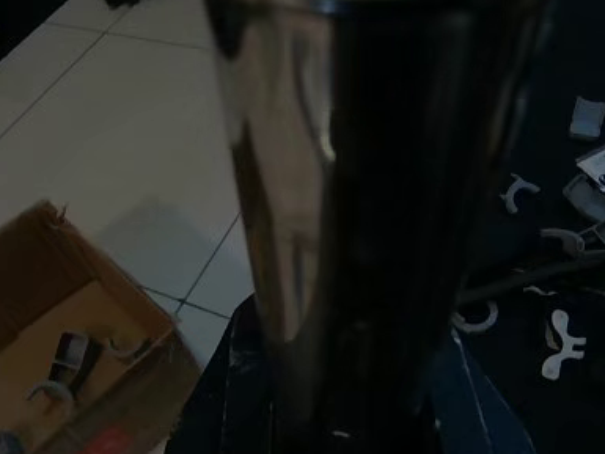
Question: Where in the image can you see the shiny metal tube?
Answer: 387,115

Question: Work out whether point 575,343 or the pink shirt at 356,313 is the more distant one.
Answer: not found

